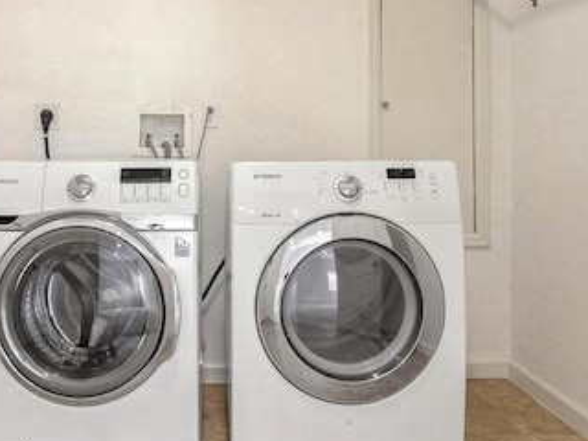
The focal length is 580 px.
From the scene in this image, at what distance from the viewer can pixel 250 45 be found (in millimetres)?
2301

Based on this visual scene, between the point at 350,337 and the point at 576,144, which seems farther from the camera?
the point at 576,144

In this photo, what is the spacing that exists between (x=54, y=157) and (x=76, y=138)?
0.12 m

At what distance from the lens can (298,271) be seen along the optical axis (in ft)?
5.24

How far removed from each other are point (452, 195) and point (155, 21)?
1.36 m

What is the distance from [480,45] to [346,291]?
1.33 meters

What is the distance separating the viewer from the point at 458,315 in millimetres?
1654

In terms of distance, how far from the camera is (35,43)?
7.17 ft

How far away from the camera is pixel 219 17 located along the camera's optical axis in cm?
227

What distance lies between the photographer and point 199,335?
160cm

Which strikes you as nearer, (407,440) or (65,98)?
(407,440)

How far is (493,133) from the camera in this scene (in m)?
2.47

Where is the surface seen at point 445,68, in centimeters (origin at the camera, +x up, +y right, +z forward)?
(62, 60, 241)

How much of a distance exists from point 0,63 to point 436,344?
191 centimetres

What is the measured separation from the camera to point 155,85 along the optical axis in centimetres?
226

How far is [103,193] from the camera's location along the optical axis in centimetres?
152

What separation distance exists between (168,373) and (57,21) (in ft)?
4.91

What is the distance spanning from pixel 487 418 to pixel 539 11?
1465 mm

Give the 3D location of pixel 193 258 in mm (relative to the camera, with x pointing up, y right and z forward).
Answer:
(-100, -275, 1560)

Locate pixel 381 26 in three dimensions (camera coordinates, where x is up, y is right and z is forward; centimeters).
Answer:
(78, 34, 236)
